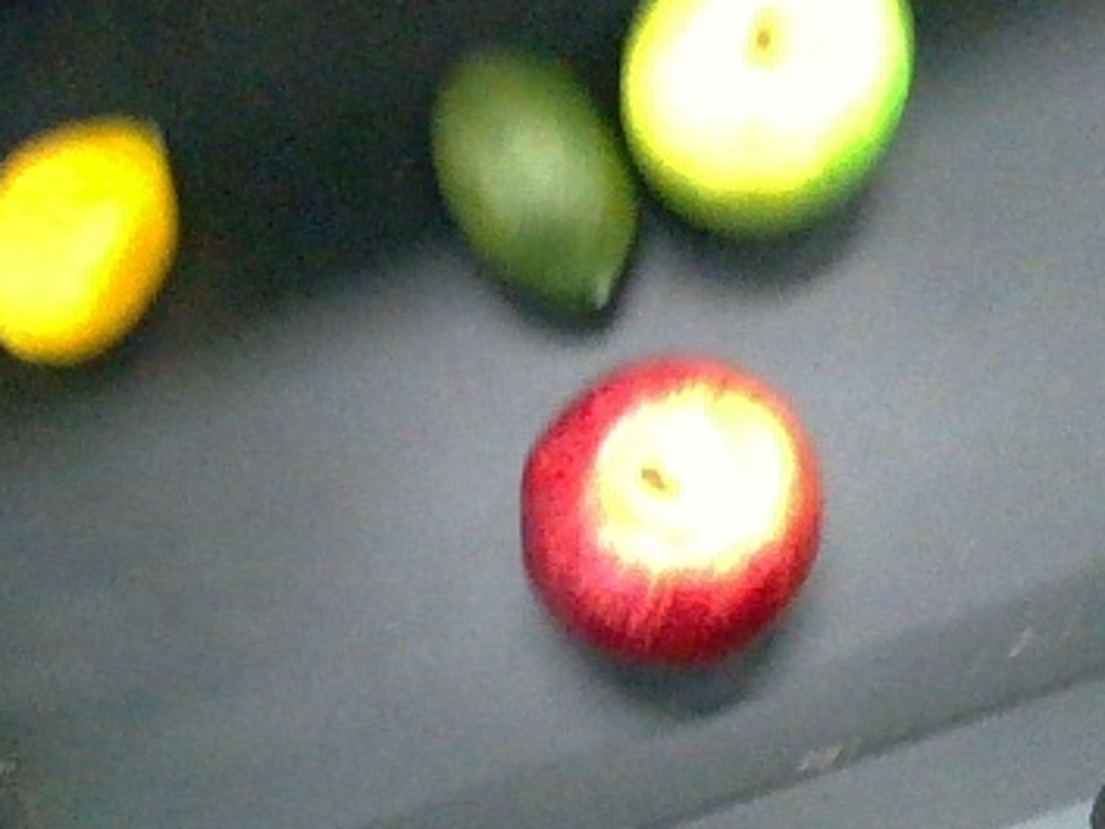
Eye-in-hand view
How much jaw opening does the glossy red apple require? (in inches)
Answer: Approximately 3.1 inches.
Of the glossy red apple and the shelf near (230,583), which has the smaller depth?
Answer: The glossy red apple.
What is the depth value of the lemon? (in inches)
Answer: Approximately 15.5 inches.
